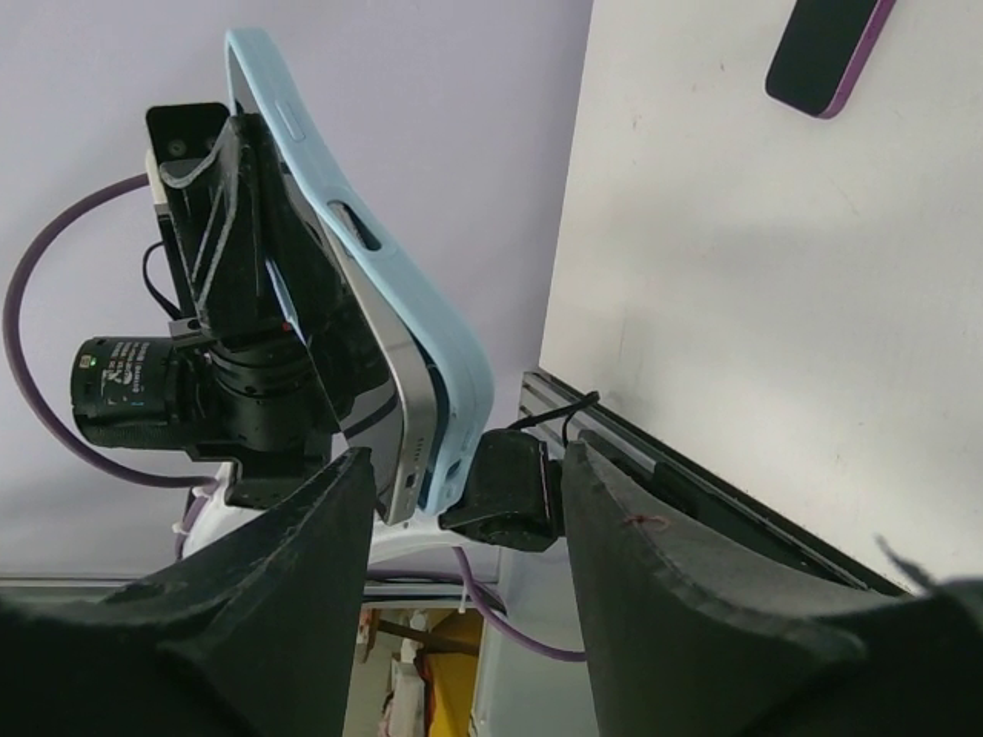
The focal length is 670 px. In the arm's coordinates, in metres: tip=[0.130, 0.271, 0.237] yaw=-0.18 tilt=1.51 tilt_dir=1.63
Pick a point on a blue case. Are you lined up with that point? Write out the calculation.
Blue case: at (444, 337)
Spot straight below the gripper: (470, 453)
Gap right in the picture ≈ 0.012 m, ignoring height (the point only appears left of the landing spot because of the viewpoint)
Gap up in the picture ≈ 0.023 m
Picture right, in the arm's axes = (cos(yaw), sin(yaw)) = (cos(-0.18), sin(-0.18)) = (0.984, -0.179)
Picture up, in the arm's axes = (-sin(yaw), cos(yaw)) = (0.179, 0.984)
Move = gap right * picture right + gap up * picture up = 0.012 * (0.984, -0.179) + 0.023 * (0.179, 0.984) = (0.016, 0.020) m
Goal = tip + move = (0.130, 0.271) + (0.016, 0.020) = (0.146, 0.291) m
Length of the move = sqrt(0.016^2 + 0.020^2) = 0.026 m
Lined up (within 0.02 m)? 0.026 >= 0.02, so no
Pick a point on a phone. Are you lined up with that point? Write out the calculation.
Phone: at (834, 54)
Spot straight below the gripper: (470, 453)
Gap right in the picture ≈ -0.053 m, ignoring height (the point only appears right of the landing spot because of the viewpoint)
Gap up in the picture ≈ 0.257 m
Picture right, in the arm's axes = (cos(yaw), sin(yaw)) = (cos(-0.18), sin(-0.18)) = (0.984, -0.179)
Picture up, in the arm's axes = (-sin(yaw), cos(yaw)) = (0.179, 0.984)
Move = gap right * picture right + gap up * picture up = -0.053 * (0.984, -0.179) + 0.257 * (0.179, 0.984) = (-0.006, 0.262) m
Goal = tip + move = (0.130, 0.271) + (-0.006, 0.262) = (0.124, 0.533) m
Length of the move = sqrt((-0.006)^2 + 0.262^2) = 0.262 m
Lined up (within 0.02 m)? 0.262 >= 0.02, so no
